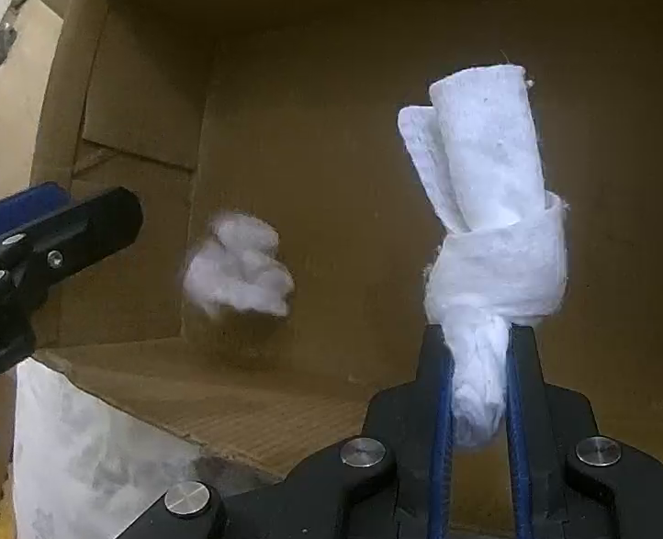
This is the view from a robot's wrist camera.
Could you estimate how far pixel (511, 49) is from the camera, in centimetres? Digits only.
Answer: 21.7
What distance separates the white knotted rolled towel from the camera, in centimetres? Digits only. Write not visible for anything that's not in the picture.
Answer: 11.9
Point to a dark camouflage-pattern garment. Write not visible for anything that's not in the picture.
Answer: not visible
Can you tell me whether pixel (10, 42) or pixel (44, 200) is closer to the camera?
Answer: pixel (44, 200)
